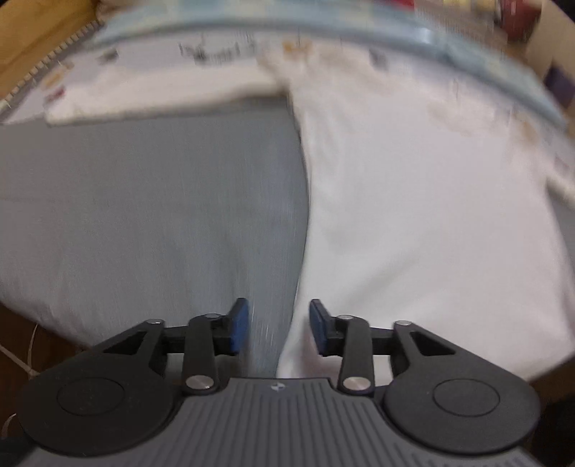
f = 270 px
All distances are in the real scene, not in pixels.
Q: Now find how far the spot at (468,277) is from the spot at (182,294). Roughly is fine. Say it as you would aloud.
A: twenty-seven centimetres
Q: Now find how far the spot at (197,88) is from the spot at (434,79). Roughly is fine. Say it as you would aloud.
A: forty-nine centimetres
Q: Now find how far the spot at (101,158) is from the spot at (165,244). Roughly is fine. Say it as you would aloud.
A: seventeen centimetres
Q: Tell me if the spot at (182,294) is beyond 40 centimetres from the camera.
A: no
